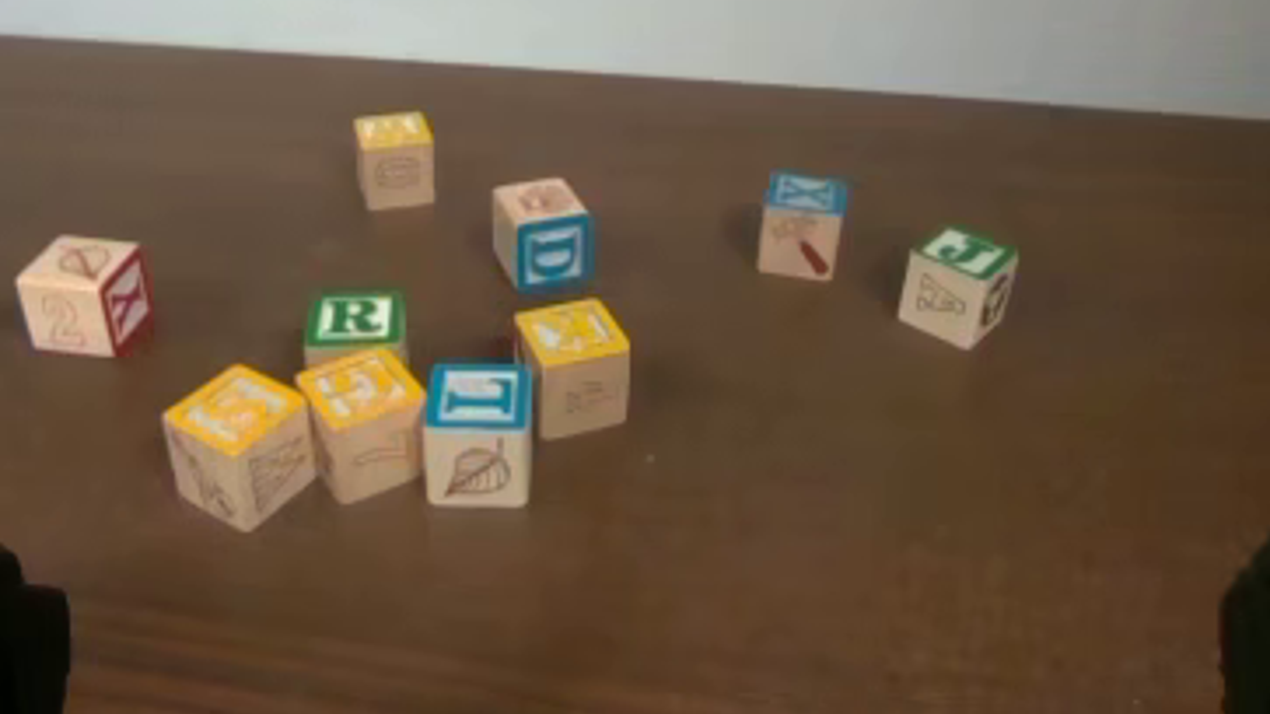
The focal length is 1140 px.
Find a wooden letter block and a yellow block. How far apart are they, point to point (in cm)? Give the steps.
Wooden letter block: at (365, 393), depth ≈ 33.9 cm
Yellow block: at (575, 330), depth ≈ 36.9 cm
Gap in the image plane ≈ 6.4 cm
Depth gap = 36.9 − 33.9 = 3.0 cm
Straight-line distance = √(gap in the image plane² + depth gap²) = √(6.4² + 3.0²) = 7.1 cm
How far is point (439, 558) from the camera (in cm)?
32.3
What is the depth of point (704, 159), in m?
0.55
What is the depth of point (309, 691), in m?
0.28
